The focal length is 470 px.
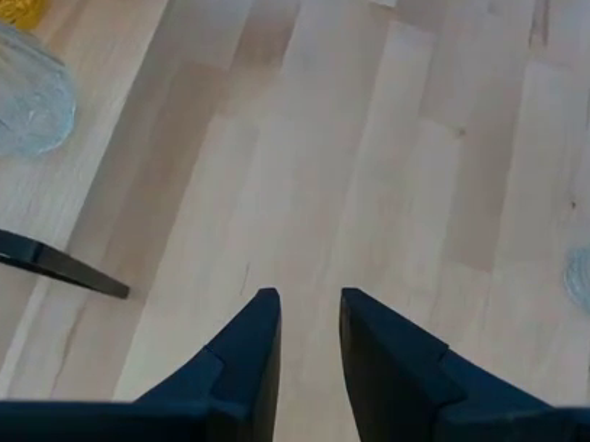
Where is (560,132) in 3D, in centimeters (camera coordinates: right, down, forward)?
(25.7, -8.6, 47.1)

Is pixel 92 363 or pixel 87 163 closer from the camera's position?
pixel 87 163

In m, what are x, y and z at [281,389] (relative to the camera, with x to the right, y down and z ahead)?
(-0.011, 0.137, 0.381)

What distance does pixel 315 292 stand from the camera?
1.328 ft

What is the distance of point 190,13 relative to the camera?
1.526 feet

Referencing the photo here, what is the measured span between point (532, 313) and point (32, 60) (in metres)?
0.42

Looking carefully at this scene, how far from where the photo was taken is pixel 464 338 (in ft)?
1.34

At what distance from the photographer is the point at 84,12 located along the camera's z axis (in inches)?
11.36

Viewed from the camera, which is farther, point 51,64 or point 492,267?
point 492,267

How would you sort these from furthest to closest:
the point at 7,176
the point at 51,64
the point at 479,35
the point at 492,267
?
the point at 479,35, the point at 492,267, the point at 7,176, the point at 51,64

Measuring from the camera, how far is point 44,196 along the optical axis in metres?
0.25

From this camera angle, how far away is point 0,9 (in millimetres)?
258

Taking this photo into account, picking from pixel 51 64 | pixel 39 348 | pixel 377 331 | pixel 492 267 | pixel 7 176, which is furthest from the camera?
pixel 492 267

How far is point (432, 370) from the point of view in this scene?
0.07 m

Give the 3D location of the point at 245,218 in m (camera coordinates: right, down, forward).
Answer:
(-0.044, -0.002, 0.416)

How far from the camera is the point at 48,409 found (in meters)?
0.03

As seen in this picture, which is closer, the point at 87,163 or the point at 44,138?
the point at 44,138

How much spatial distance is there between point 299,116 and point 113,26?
7.85 inches

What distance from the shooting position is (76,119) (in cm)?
26.8

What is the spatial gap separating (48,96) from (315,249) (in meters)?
0.25

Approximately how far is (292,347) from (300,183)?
145mm

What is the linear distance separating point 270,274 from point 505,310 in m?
0.21

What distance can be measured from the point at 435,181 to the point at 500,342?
151 mm
